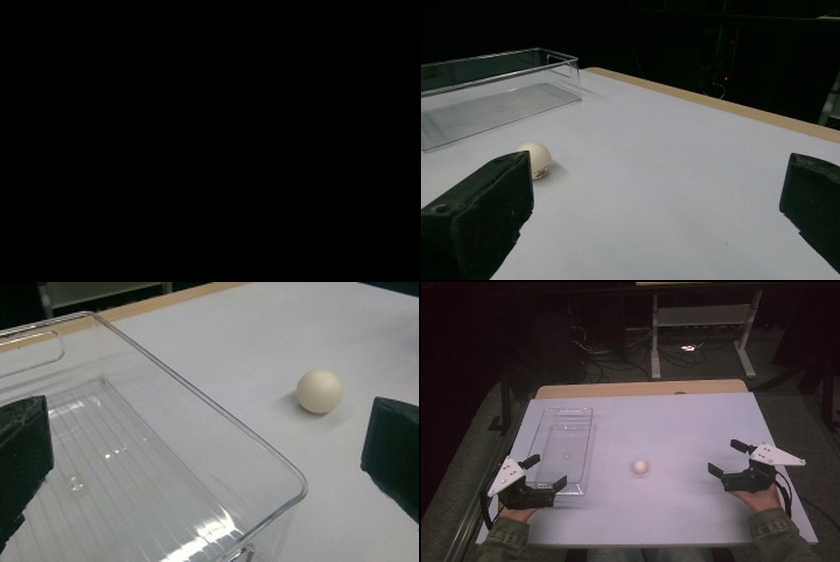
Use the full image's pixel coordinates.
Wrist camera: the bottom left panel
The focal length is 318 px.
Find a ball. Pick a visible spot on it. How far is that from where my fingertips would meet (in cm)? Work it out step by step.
Where the fingertips would meet: at (207, 404), depth ~ 11.2 cm
Ball: at (321, 389), depth ~ 27.8 cm
Forward = object depth - fingertip depth = 27.8 - 11.2 = 16.6 cm
Right of the fingertips ~ 11.6 cm
Down from the fingertips ~ -0.3 cm
Distance = sqrt(forward**2 + right**2 + down**2) = sqrt(16.6**2 + 11.6**2 + (-0.3)**2) = 20.3 cm
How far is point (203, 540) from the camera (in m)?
0.201
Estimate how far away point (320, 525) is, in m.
0.209
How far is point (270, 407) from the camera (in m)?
0.309
